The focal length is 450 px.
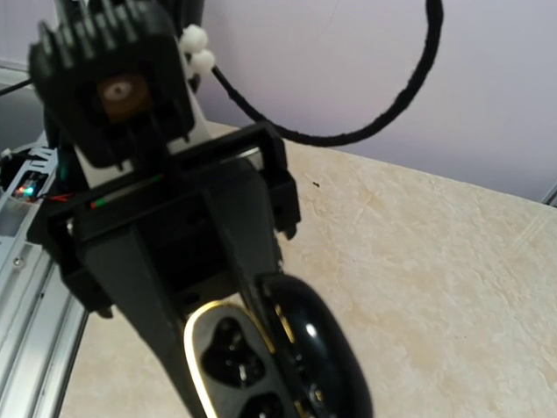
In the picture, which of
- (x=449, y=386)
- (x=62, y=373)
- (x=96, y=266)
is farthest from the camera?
(x=449, y=386)

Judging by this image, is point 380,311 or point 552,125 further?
point 552,125

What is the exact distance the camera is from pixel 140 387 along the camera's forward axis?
0.348 m

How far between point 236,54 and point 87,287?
506 mm

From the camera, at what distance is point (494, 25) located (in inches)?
22.34

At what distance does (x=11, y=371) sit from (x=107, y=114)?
0.316m

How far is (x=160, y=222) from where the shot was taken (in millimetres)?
154

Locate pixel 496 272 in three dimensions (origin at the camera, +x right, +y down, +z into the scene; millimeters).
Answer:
(294, 86, 568)

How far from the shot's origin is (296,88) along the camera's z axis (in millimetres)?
648

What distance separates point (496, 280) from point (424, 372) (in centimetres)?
20.2

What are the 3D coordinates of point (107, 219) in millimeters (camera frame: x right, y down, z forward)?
(-59, 3, 150)

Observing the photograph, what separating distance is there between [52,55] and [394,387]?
0.414m

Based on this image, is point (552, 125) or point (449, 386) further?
point (552, 125)

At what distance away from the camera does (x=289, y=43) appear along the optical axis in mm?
598

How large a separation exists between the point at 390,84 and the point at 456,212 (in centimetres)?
21.2

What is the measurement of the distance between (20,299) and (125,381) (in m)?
0.124

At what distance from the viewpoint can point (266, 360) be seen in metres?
0.117

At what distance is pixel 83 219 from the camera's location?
0.497 ft

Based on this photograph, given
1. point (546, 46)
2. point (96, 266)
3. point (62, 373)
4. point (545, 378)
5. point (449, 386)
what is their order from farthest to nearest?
point (546, 46)
point (545, 378)
point (449, 386)
point (62, 373)
point (96, 266)

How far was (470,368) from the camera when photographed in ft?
1.466

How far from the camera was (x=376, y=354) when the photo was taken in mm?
432

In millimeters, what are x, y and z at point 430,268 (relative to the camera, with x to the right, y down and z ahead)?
(189, 74, 539)

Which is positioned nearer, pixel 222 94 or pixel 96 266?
pixel 96 266
